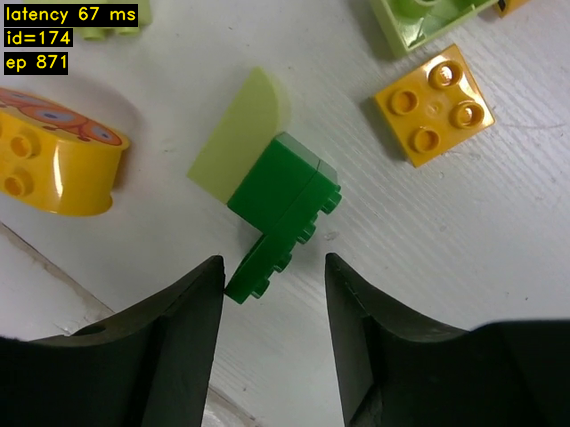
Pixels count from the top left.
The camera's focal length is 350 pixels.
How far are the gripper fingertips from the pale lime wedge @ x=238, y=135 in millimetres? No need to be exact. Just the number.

54

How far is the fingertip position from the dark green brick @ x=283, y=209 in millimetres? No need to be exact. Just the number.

29

